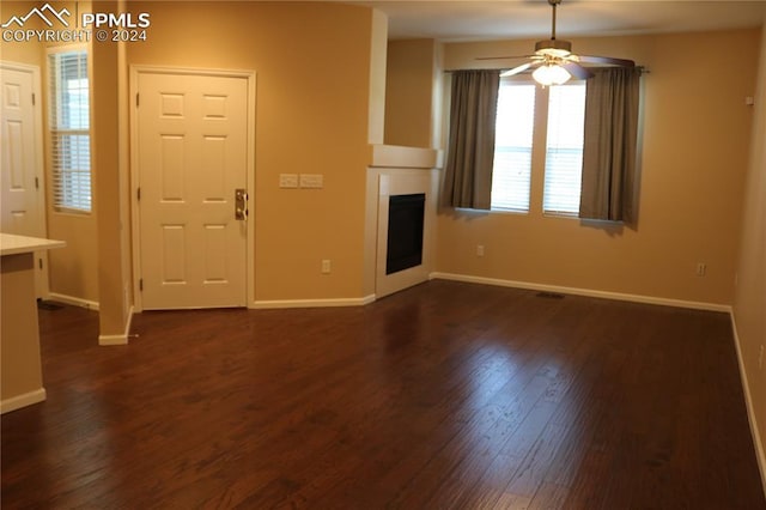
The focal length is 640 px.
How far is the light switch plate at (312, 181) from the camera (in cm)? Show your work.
Edges: (299, 181), (323, 181)
Physical size ≈ 22.1 cm
Size in pixels = 323 - 299 = 24 px
Depth = focal length × physical size / size in pixels = 640 × 22.1 / 24 = 589.3 cm
